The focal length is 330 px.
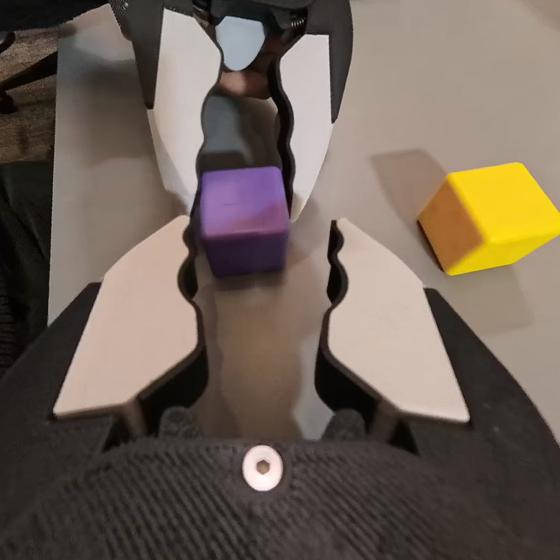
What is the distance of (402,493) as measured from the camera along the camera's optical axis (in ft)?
0.18

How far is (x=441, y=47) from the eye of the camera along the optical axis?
26.9 cm

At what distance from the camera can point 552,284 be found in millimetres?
192

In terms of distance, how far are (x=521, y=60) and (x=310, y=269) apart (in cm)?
26.9

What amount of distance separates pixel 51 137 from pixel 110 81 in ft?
3.73

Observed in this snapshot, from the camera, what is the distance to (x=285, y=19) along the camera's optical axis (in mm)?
138

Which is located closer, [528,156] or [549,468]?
[549,468]

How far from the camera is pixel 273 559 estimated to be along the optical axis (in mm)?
47

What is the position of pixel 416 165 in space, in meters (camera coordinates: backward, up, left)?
(-0.220, 0.079, -0.091)

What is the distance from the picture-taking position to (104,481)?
0.05 meters

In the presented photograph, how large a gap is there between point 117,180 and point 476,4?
369 mm

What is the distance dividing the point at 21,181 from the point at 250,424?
28.0 centimetres

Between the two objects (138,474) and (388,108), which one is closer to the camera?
(138,474)

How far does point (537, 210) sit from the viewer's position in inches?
6.25

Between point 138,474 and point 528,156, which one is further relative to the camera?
point 528,156

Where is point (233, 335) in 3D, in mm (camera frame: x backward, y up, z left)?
(-173, -27, 24)

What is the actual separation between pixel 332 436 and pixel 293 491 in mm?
13

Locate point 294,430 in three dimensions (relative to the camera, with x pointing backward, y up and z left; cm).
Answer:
(-16.0, -6.6, -0.6)

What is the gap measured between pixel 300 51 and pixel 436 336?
0.456 ft

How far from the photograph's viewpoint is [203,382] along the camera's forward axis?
0.262 ft

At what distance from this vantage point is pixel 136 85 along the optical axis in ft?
0.78
